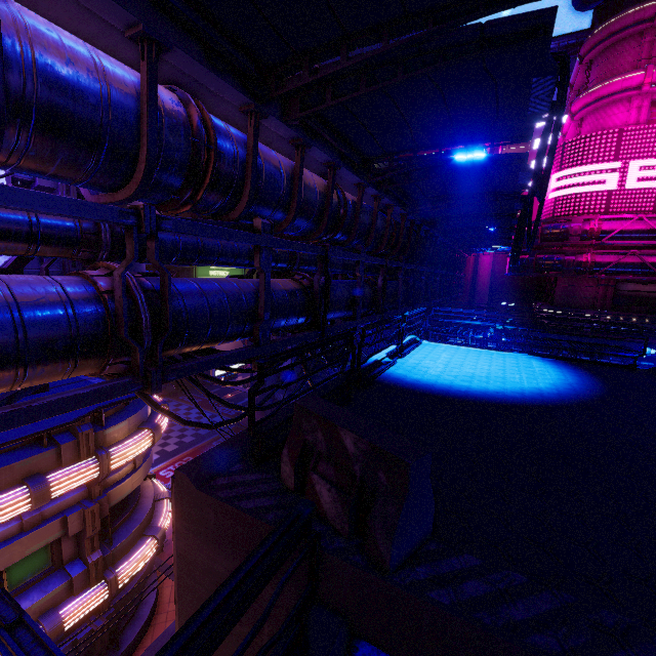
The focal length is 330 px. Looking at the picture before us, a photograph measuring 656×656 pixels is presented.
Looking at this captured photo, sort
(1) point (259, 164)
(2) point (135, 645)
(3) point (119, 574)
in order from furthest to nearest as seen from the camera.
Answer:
(2) point (135, 645) > (3) point (119, 574) > (1) point (259, 164)

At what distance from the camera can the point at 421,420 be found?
5.24 m

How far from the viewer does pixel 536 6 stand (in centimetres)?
3262

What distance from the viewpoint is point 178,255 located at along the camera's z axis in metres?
5.93

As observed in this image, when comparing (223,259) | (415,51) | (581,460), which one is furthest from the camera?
(223,259)

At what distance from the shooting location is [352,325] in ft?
35.0

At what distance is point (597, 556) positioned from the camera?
2.77m

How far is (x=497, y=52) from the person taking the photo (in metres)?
4.84

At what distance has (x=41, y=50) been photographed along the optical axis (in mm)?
3318

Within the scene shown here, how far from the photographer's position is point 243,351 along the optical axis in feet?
20.3

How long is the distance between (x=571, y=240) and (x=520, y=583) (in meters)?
31.7

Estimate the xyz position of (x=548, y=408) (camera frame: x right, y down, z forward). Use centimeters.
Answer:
(406, 148, 603)

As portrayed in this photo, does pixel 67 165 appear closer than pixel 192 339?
Yes

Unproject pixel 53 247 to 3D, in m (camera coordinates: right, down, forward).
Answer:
(-3.59, -1.05, 4.30)

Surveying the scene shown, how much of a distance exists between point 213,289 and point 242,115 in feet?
10.9

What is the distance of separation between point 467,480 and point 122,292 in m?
4.72

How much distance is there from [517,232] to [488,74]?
435 inches

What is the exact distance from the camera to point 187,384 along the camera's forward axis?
142ft

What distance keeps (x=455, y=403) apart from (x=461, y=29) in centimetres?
574

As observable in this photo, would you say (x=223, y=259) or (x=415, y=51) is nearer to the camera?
(x=415, y=51)

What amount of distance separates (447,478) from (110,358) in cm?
449

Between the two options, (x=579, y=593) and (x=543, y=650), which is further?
(x=579, y=593)

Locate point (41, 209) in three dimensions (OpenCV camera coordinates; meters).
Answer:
(-2.88, -1.19, 3.29)
